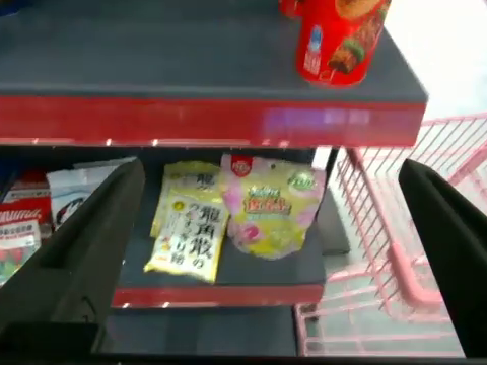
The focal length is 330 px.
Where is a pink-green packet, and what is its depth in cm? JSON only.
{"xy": [271, 208], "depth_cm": 56.0}
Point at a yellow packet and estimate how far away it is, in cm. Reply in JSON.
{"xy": [193, 228], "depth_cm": 64.6}
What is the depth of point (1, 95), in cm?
27.4
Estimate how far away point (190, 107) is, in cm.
28.2
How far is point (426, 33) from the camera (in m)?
2.37
